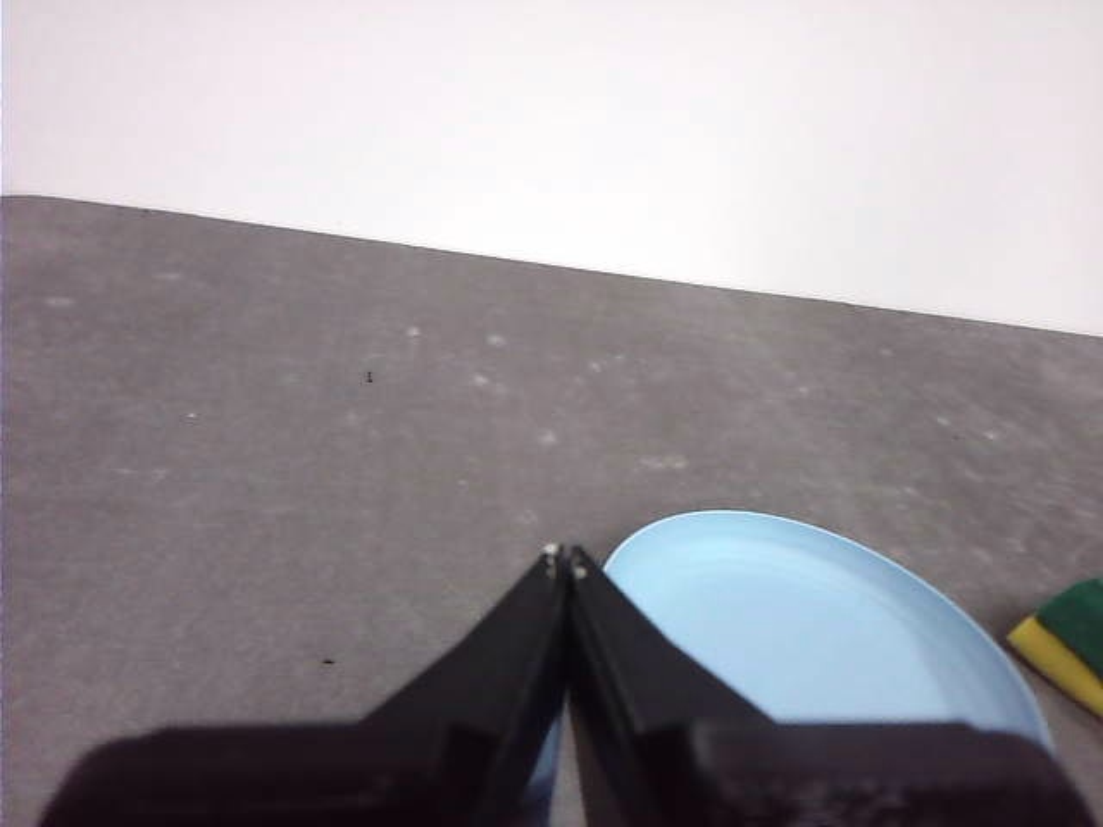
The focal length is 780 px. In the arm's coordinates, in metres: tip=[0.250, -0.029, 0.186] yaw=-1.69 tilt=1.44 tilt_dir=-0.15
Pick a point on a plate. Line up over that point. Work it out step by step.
Plate: pixel (812, 631)
Going straight down, the gripper lands: below the image
Gap right in the image ~ 0.161 m
Gap up in the image ~ 0.193 m
Image right, in the arm's axes = (cos(yaw), sin(yaw)) = (cos(-1.69), sin(-1.69)) = (-0.119, -0.993)
Image up, in the arm's axes = (-sin(yaw), cos(yaw)) = (0.993, -0.119)
Move = gap right * image right + gap up * image up = 0.161 * (-0.119, -0.993) + 0.193 * (0.993, -0.119) = (0.172, -0.183) m
New position = tip + move = (0.250, -0.029) + (0.172, -0.183) = (0.422, -0.212) m
Distance to move = sqrt(0.172**2 + (-0.183)**2) = 0.251 m
Lined up before moving (within 0.02 m)? 0.251 >= 0.02, so no
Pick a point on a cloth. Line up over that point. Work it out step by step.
Cloth: pixel (1069, 634)
Going straight down, the gripper lands: below the image
Gap right in the image ~ 0.291 m
Gap up in the image ~ 0.195 m
Image right, in the arm's axes = (cos(yaw), sin(yaw)) = (cos(-1.69), sin(-1.69)) = (-0.119, -0.993)
Image up, in the arm's axes = (-sin(yaw), cos(yaw)) = (0.993, -0.119)
Move = gap right * image right + gap up * image up = 0.291 * (-0.119, -0.993) + 0.195 * (0.993, -0.119) = (0.159, -0.312) m
New position = tip + move = (0.250, -0.029) + (0.159, -0.312) = (0.409, -0.341) m
Distance to move = sqrt(0.159**2 + (-0.312)**2) = 0.350 m
Lined up before moving (within 0.02 m)? 0.350 >= 0.02, so no
